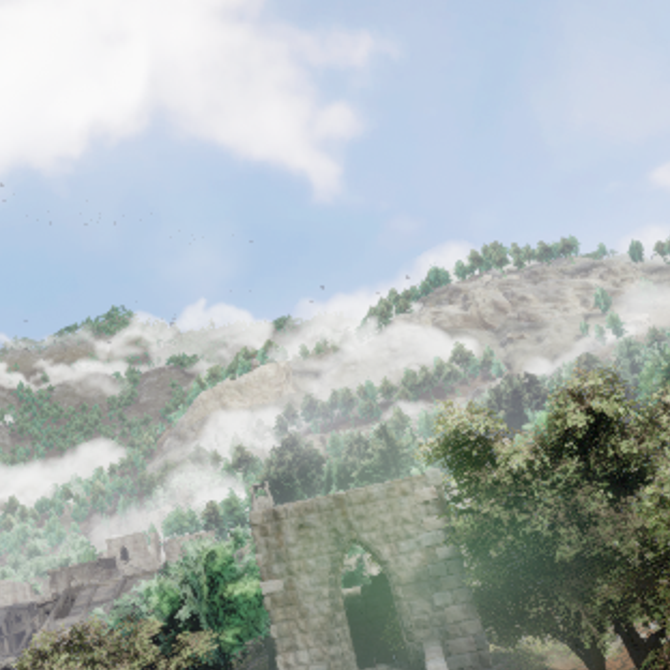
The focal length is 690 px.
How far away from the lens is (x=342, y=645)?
20.3m

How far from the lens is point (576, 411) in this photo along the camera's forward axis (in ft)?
69.1

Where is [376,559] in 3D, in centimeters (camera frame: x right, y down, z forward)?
(108, 691, 2100)

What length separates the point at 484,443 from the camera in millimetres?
22728

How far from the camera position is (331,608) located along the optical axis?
20650mm

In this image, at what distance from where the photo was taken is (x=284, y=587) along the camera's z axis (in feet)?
68.5

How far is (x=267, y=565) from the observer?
69.1 feet

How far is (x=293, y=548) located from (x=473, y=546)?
5.30 metres

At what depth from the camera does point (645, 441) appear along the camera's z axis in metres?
19.9

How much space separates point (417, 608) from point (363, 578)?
70.9 feet

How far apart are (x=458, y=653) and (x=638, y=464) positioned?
7.31 metres

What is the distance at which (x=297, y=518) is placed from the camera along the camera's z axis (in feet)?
70.1

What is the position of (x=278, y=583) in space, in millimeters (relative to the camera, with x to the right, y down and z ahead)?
(-1884, 7719, 20866)

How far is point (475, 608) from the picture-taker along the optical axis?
804 inches

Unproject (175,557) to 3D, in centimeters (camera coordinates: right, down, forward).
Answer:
(-1874, 2602, 7667)
